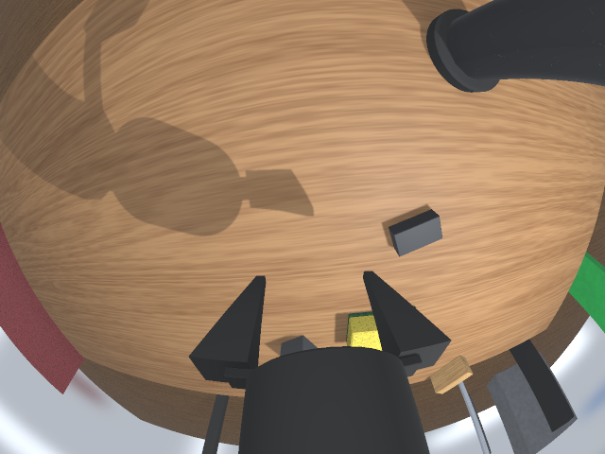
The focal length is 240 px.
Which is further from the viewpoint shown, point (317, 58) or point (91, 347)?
point (91, 347)

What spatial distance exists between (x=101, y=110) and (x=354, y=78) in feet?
0.937

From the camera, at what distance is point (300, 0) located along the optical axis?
0.144 m

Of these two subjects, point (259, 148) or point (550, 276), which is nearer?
point (259, 148)

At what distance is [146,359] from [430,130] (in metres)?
0.667

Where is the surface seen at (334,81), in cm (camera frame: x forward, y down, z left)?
(18.0, -12.9, -2.8)

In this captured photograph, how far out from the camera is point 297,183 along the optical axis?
0.223 m

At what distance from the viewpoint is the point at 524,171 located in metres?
0.201

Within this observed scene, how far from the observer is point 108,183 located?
0.731 feet

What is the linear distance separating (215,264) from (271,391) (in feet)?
0.721

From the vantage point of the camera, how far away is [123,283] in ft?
0.962

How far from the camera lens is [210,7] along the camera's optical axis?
143 mm

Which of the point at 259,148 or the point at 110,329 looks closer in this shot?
the point at 259,148

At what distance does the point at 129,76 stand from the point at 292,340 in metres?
0.404

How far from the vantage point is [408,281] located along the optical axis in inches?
10.73

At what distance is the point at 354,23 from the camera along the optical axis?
15.3 centimetres

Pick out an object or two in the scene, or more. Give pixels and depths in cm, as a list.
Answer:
- block (416,232): 22.1 cm

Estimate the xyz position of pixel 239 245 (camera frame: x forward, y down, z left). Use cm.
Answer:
(25.4, 2.0, 7.0)
